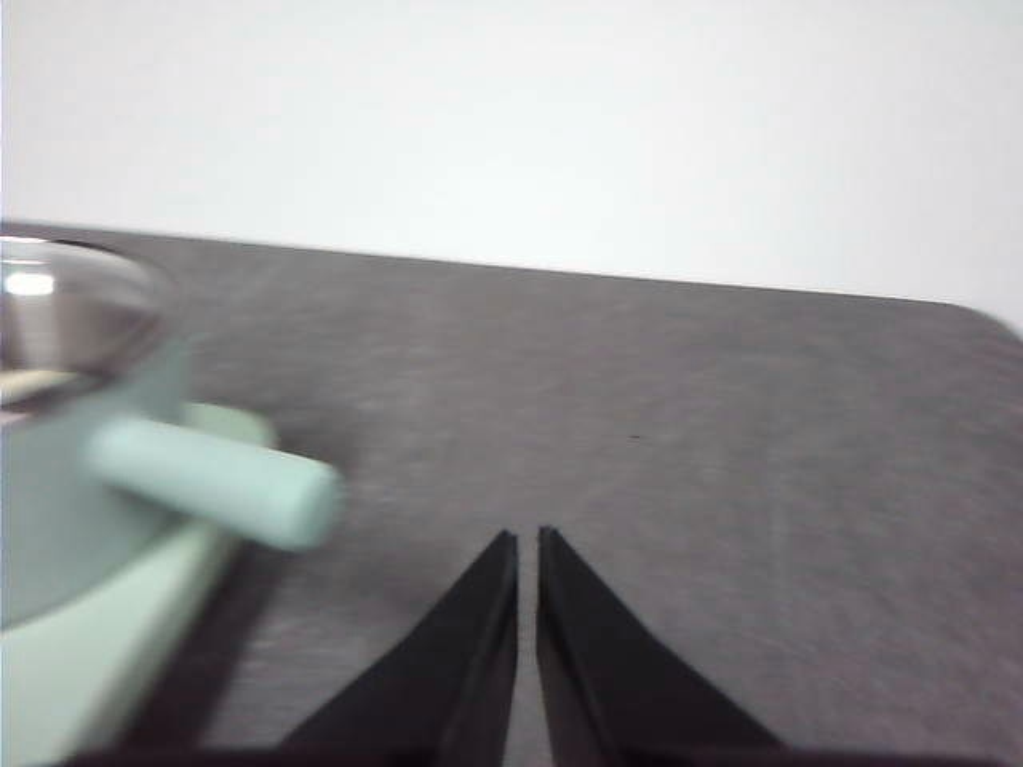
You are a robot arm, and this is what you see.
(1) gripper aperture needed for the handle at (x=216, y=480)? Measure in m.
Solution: 0.029 meters
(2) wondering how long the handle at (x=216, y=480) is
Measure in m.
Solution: 0.088 meters
